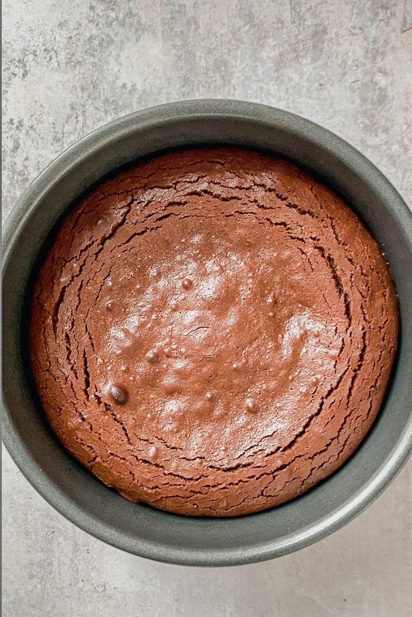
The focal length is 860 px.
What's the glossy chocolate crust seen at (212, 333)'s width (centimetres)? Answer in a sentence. That'd be about 21.8 cm.
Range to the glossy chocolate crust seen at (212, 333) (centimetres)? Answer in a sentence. The depth is 50.5 cm.
